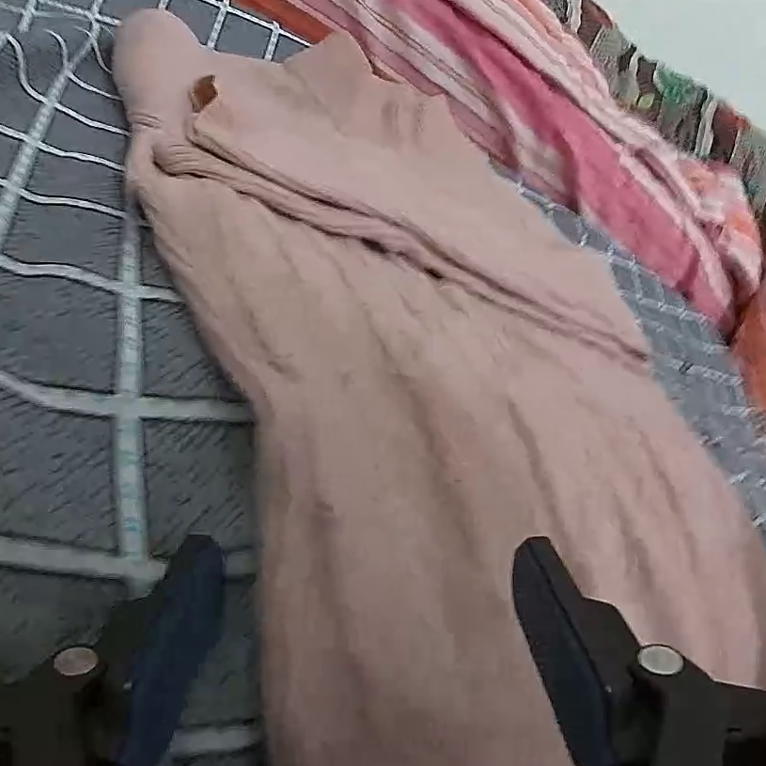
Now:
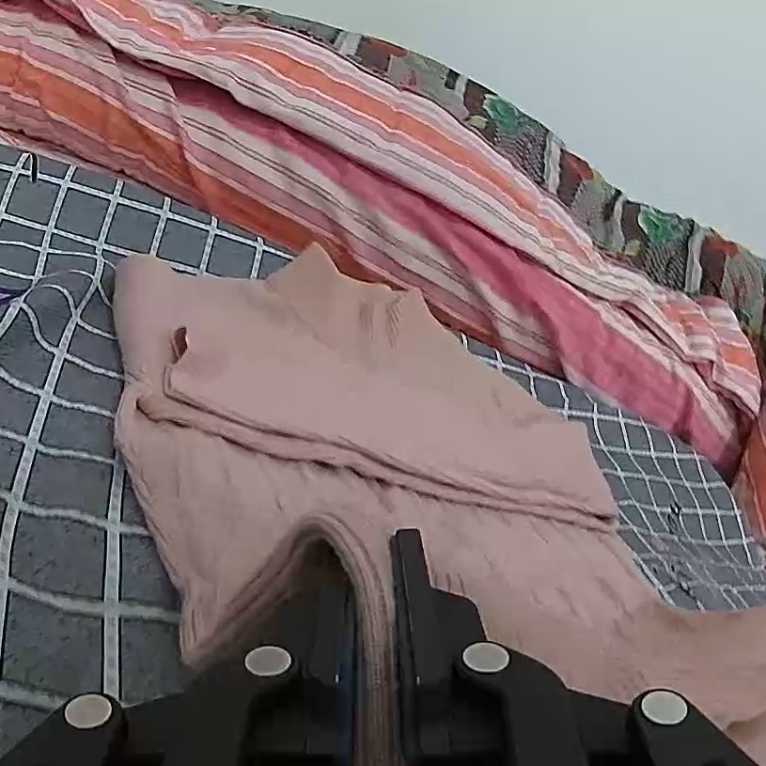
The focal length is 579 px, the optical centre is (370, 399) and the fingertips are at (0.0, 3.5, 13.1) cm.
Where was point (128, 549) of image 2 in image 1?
[152, 320]
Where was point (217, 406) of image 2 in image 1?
[256, 162]
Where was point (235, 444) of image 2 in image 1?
[276, 211]
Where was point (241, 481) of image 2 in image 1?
[293, 249]
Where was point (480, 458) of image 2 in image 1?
[528, 268]
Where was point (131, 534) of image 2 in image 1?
[155, 300]
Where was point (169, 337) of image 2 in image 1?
[189, 89]
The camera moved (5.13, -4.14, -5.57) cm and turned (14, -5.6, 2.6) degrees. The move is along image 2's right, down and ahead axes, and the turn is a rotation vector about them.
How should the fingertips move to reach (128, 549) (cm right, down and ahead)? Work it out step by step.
Same point in image 1: (152, 320)
Lens distortion: too large to triangulate
Depth: about 20.6 cm
Right of the camera: about -9.4 cm
Down from the camera: about 5.8 cm
From the fingertips = (right, down, depth) - fingertips = (-9.4, 5.8, 20.6) - (0.0, 3.5, 13.1) = (-9.4, 2.3, 7.5) cm
Would closing now pinch that exact spot? no
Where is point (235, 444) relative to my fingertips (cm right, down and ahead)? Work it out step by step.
Same point in image 1: (276, 211)
Lens distortion: small
With the camera's turn undone = (276, 211) rotated by (-14, 5.6, -2.6) degrees = (332, 363)
Shift in x = 332 - 235 = 97 px
Pixels from centre = 332 - 370 = -38 px
Depth = (focal length * move right - pixels from centre * move ahead) / shift = (579 * 5.13 - (-38) * (-5.57)) / 97 = (2970.27 - 211.66) / 97 = 2758.61 / 97 = 28.4 cm
Right of the camera: about -6.8 cm
Down from the camera: about 2.3 cm
From the fingertips = (right, down, depth) - fingertips = (-6.8, 2.3, 28.4) - (0.0, 3.5, 13.1) = (-6.8, -1.2, 15.3) cm
Would closing now pinch that exact spot? no
